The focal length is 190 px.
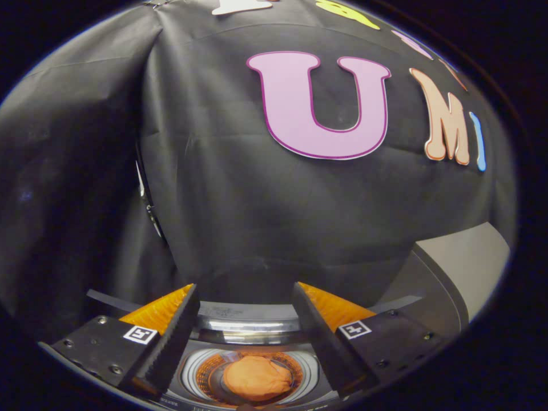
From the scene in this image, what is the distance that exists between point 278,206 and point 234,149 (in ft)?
0.449

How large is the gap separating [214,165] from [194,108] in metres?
0.122

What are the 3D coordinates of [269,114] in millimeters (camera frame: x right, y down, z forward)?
(-2, -165, 264)

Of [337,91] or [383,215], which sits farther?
[383,215]

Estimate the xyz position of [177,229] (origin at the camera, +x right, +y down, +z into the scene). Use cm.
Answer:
(-18.4, 5.3, 32.3)

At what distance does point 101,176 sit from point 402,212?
1.821 feet

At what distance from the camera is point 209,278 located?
0.382 m

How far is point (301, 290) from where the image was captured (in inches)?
5.02

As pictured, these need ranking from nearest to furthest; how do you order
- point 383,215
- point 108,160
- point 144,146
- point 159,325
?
point 159,325 → point 108,160 → point 144,146 → point 383,215

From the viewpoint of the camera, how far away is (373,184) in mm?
304

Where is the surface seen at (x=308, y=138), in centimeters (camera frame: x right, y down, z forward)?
(5.8, -12.2, 27.9)

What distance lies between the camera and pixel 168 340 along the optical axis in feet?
0.182

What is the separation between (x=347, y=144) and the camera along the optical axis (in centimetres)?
27.6

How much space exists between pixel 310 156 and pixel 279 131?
67 mm

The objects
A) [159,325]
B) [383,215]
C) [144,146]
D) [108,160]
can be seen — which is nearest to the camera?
[159,325]

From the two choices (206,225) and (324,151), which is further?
(206,225)

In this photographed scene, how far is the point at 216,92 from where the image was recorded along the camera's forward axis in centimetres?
24.3

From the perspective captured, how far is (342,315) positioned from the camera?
8.7 cm

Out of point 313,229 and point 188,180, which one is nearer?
point 188,180

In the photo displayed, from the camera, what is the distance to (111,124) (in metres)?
0.181

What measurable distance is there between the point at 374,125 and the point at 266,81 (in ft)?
0.624

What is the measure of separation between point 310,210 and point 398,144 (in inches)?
8.85

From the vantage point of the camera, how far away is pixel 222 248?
0.364 meters
